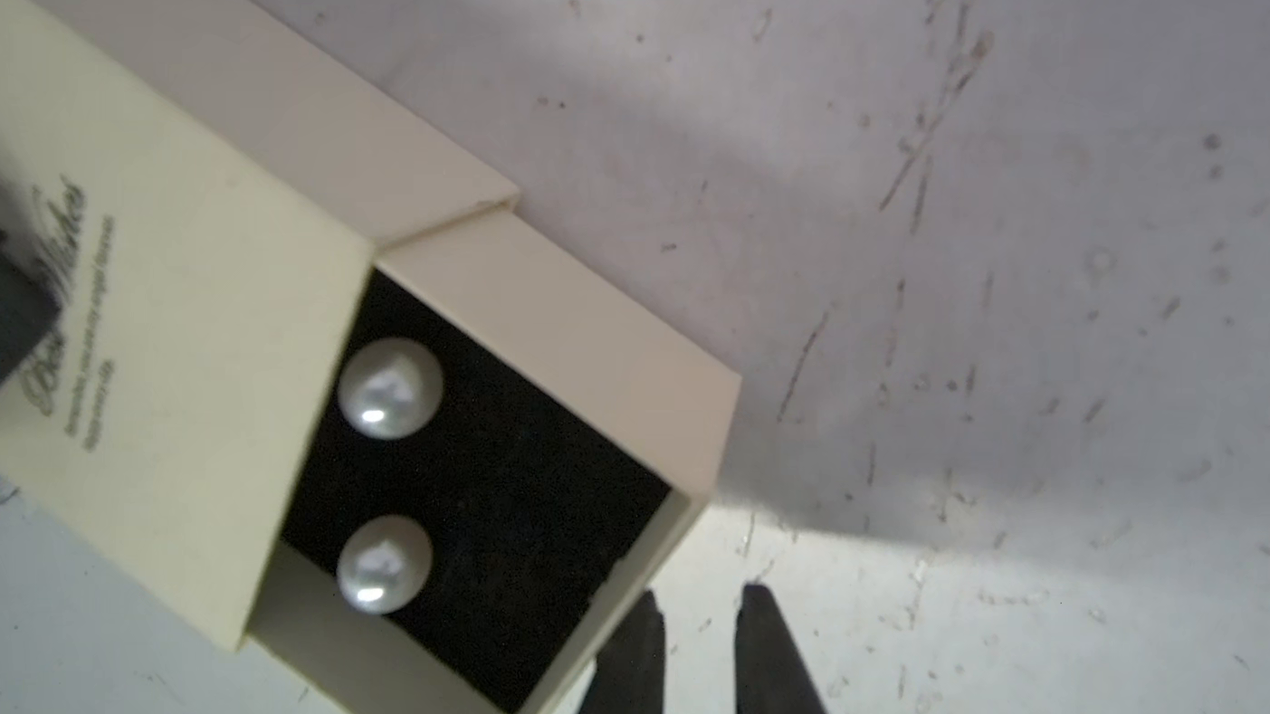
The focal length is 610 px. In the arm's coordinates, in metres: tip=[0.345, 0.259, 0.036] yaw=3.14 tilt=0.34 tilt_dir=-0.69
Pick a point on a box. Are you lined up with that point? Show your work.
Box: pixel (247, 221)
Where the gripper would land: (724, 538)
Gap right in the image ≈ -0.056 m
Gap up in the image ≈ 0.059 m
Image right, in the arm's axes = (cos(yaw), sin(yaw)) = (cos(3.14), sin(3.14)) = (-1.000, 0.002)
Image up, in the arm's axes = (-sin(yaw), cos(yaw)) = (-0.002, -1.000)
Move = gap right × image right + gap up × image up = -0.056 × (-1.000, 0.002) + 0.059 × (-0.002, -1.000) = (0.056, -0.059) m
New position = tip + move = (0.345, 0.259) + (0.056, -0.059) = (0.401, 0.200) m
Distance to move = √(0.056² + (-0.059)²) = 0.081 m
Lined up (within 0.02 m)? 0.081 ≥ 0.02, so no
